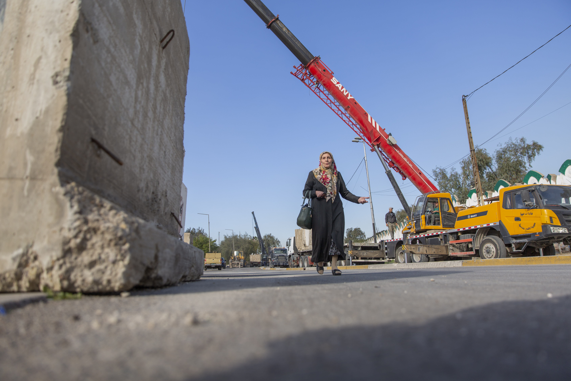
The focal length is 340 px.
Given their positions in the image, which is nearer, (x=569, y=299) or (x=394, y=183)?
(x=569, y=299)

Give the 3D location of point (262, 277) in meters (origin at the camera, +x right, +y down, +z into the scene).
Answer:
(-0.32, 1.20, 4.65)

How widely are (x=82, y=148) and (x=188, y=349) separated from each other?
1616mm

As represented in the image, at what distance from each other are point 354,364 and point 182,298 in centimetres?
130

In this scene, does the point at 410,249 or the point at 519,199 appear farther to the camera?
the point at 410,249

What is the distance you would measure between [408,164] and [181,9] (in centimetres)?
1246

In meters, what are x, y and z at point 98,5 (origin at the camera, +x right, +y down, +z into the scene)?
(-1.24, -1.23, 2.25)

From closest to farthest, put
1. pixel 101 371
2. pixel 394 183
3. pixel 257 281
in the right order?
pixel 101 371 → pixel 257 281 → pixel 394 183

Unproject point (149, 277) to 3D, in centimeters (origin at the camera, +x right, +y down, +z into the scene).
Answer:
(-91, 58, 226)

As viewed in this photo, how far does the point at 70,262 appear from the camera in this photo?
68.9 inches

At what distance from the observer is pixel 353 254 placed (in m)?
15.7

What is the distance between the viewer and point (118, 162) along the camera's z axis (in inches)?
95.1

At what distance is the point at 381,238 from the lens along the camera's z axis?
1948cm

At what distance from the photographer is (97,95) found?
7.23 ft

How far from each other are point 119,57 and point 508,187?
10953 millimetres

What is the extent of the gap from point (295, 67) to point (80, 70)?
15038 millimetres

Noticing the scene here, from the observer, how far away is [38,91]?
1.93 metres

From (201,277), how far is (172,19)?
3.77 meters

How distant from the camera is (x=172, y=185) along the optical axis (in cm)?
425

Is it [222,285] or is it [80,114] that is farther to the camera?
[222,285]

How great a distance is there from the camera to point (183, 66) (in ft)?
15.9

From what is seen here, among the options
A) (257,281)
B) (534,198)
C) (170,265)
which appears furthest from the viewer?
(534,198)

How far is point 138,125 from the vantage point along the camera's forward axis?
2.90 meters
